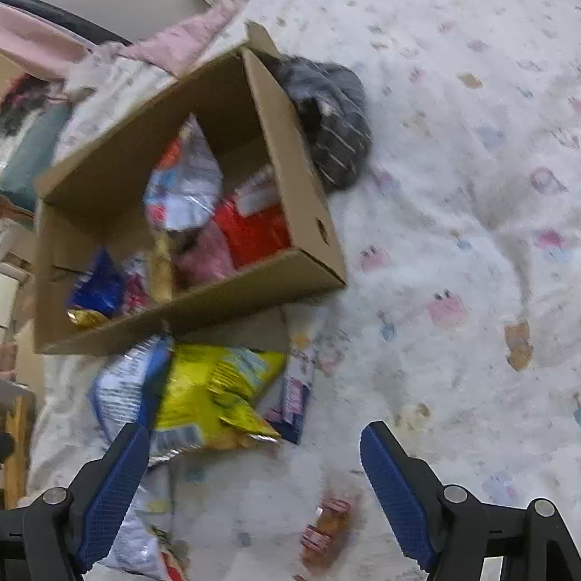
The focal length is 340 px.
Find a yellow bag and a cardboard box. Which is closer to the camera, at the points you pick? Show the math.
Yellow bag: at (205, 410), depth: about 19.5 cm
Cardboard box: at (92, 194), depth: about 32.8 cm
Comparison: 19.5 < 32.8
Answer: yellow bag
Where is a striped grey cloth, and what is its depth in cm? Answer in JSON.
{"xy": [327, 95], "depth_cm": 23.3}
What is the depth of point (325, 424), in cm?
20.2
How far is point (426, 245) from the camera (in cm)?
20.3
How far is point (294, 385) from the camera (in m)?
0.214
